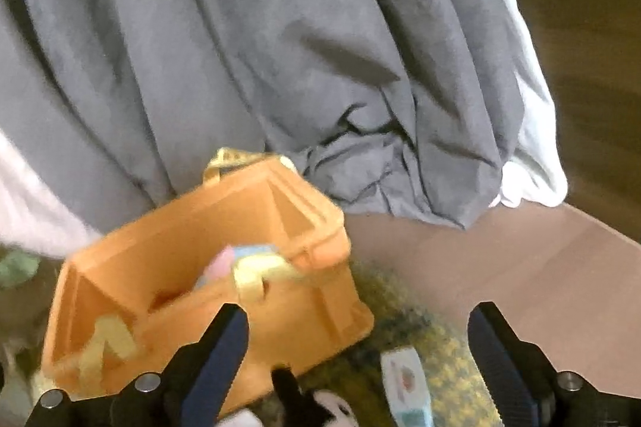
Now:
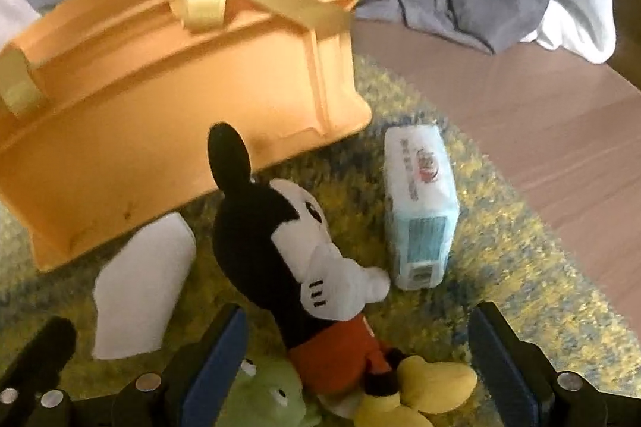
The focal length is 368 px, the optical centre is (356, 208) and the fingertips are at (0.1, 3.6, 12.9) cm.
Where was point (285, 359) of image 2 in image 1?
out of view
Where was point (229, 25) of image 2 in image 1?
[266, 295]
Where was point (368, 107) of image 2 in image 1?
[371, 313]
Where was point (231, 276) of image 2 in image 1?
out of view
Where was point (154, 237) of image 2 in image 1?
out of view
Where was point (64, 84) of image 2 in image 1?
[159, 342]
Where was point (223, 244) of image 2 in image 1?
out of view
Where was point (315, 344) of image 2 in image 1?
out of view
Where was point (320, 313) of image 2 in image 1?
out of view
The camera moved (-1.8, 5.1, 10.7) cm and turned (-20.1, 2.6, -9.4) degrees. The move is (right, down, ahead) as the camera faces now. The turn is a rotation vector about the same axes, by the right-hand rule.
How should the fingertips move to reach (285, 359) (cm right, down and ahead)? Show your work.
Match in image 1: out of view, so can't triangulate
Depth by eye ~ 14.5 cm
Right of the camera ~ -3.0 cm
Down from the camera ~ 6.4 cm
Offset = (right, down, depth) - fingertips = (-3.0, 6.4, 14.5) - (0.1, 3.6, 12.9) = (-3.1, 2.8, 1.6) cm
Between the fingers? no
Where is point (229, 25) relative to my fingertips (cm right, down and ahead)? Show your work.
Match in image 1: (266, 295)
Lens distortion: too large to triangulate
Depth by eye ~ 15.9 cm
Right of the camera ~ -6.4 cm
Down from the camera ~ -9.1 cm
Offset = (right, down, depth) - fingertips = (-6.4, -9.1, 15.9) - (0.1, 3.6, 12.9) = (-6.5, -12.7, 3.0) cm
Between the fingers? no
